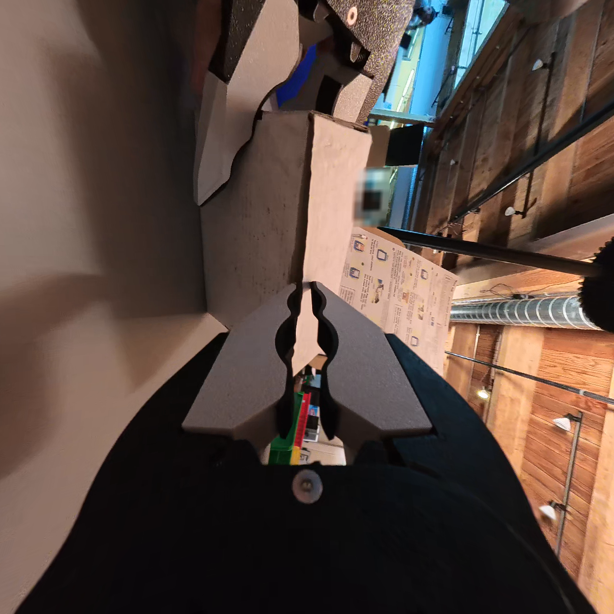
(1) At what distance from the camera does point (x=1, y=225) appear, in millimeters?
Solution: Approximately 81 millimeters.
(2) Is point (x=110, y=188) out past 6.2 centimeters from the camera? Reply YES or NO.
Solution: YES
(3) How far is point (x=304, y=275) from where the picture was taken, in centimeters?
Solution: Maybe 13.5 centimeters.
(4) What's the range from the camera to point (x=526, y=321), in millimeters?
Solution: 2360 millimeters from the camera.
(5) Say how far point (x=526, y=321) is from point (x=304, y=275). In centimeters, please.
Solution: Best guess: 300.6 centimeters.
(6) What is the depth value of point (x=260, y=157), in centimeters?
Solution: Maybe 13.3 centimeters.
